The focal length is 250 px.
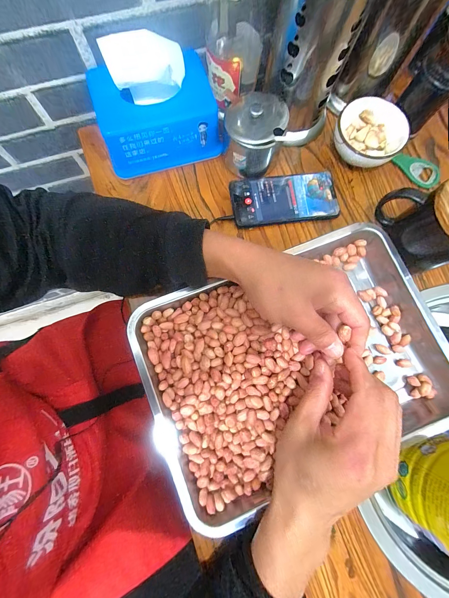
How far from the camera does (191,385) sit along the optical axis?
287mm

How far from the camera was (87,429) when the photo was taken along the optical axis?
42.3cm

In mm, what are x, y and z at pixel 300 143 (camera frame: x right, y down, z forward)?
(118, -243, 389)

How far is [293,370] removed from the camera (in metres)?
0.287

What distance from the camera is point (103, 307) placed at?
572 millimetres

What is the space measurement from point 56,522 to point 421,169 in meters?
0.725

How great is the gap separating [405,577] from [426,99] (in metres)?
0.583

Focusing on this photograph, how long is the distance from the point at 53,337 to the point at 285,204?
497 mm

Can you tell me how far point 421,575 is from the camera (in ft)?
0.915

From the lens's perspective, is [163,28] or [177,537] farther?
[177,537]

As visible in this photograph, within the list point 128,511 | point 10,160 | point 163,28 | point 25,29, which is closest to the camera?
point 25,29

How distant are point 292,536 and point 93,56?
550 millimetres

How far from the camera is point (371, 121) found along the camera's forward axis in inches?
14.37

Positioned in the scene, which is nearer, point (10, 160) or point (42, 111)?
point (42, 111)

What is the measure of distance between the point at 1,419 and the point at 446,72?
26.12 inches

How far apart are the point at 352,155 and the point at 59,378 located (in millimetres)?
583

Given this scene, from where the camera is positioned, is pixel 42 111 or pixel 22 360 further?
pixel 22 360

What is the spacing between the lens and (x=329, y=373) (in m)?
0.230

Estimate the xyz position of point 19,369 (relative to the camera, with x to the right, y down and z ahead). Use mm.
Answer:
(-353, 122, 429)

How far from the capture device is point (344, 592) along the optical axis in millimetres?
279

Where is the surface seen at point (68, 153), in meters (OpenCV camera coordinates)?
(-0.262, -0.245, 0.420)

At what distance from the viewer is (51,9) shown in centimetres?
25.9

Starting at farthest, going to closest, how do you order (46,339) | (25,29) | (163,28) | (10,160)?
1. (46,339)
2. (10,160)
3. (163,28)
4. (25,29)
